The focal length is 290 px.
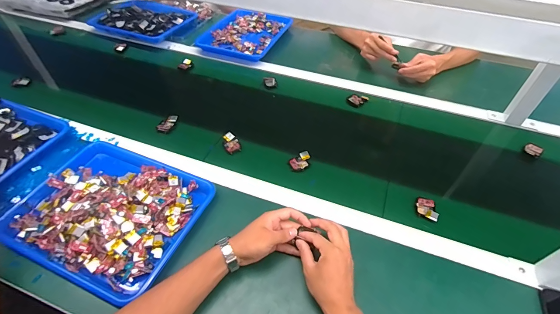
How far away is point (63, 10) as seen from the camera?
1082mm

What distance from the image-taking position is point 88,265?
1.655ft

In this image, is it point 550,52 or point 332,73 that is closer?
point 550,52

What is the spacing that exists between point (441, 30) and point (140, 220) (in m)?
0.544

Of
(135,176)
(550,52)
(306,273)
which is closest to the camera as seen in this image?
(550,52)

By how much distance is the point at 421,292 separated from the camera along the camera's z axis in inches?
18.97

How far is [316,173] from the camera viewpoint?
2.088ft

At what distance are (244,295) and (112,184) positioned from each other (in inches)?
13.69

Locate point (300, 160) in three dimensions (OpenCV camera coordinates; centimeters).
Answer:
(4.8, 0.8, 65.1)

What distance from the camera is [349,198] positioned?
602 millimetres

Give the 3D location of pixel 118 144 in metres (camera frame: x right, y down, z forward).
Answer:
(-0.375, -0.030, 0.704)

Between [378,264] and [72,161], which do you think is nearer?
[378,264]

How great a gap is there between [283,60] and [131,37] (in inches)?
20.21

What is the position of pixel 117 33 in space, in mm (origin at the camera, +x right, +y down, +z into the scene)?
(-543, -417, 1000)

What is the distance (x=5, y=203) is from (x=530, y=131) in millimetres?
1178

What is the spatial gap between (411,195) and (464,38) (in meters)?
0.380

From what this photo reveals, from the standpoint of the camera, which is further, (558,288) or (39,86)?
(39,86)

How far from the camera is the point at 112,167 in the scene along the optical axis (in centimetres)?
66.9

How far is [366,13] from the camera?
31.4cm

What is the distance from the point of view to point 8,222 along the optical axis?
553 mm

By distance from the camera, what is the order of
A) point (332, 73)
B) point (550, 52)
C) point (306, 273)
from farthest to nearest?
1. point (332, 73)
2. point (306, 273)
3. point (550, 52)

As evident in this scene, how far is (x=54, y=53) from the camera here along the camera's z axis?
4.384 ft

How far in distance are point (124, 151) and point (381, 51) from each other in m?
0.718
